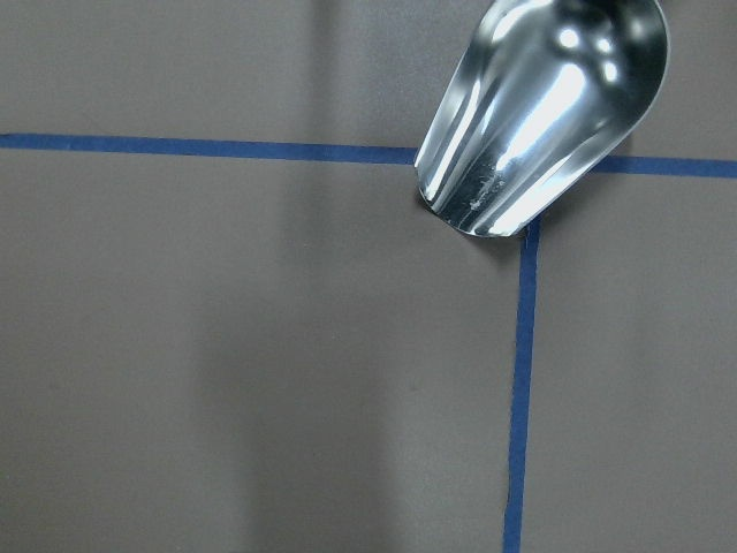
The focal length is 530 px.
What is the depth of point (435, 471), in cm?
31.7
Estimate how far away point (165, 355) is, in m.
0.33
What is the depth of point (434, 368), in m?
0.32
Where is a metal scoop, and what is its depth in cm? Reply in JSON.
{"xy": [556, 80], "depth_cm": 28.6}
